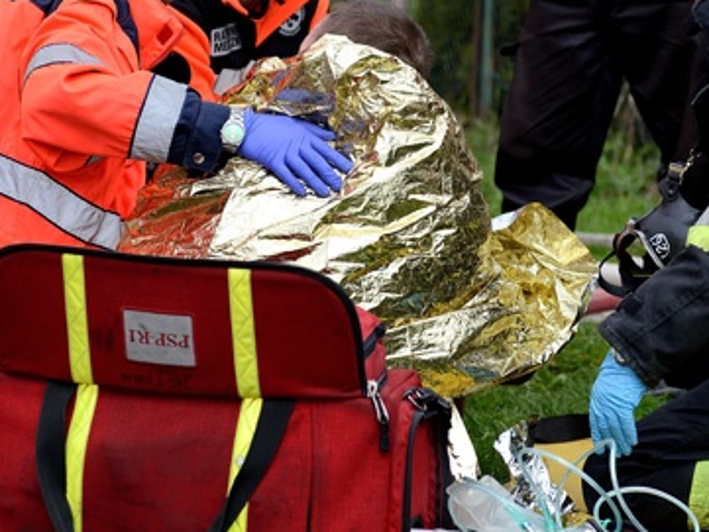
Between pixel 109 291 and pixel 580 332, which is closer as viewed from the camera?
pixel 109 291

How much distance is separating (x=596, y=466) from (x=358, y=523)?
1713 mm

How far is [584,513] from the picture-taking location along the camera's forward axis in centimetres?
772

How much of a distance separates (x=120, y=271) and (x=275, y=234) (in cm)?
106

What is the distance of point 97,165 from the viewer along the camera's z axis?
798 centimetres

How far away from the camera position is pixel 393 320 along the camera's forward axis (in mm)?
7932

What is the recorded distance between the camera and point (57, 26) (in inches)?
298

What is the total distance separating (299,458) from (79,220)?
155cm

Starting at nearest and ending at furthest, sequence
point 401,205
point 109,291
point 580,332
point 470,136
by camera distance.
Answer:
point 109,291 < point 401,205 < point 580,332 < point 470,136

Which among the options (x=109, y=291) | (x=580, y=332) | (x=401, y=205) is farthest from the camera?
(x=580, y=332)

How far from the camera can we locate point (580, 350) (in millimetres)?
11078

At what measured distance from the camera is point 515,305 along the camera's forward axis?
8.65m

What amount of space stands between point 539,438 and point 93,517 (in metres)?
1.88

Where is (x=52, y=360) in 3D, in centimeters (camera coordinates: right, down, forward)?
(-54, 17, 671)

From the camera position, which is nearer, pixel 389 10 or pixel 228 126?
pixel 228 126

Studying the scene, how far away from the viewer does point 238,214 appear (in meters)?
7.65

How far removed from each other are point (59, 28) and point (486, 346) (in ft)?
4.56

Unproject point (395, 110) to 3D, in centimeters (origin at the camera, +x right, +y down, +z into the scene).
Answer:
(9, -33, 783)

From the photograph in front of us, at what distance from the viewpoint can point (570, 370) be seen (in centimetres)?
1072

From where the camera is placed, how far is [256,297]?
6422 millimetres

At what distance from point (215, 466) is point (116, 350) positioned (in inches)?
11.8

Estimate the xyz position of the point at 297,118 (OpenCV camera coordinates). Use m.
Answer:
(-0.12, -0.31, 7.89)

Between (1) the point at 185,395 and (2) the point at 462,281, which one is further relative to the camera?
(2) the point at 462,281
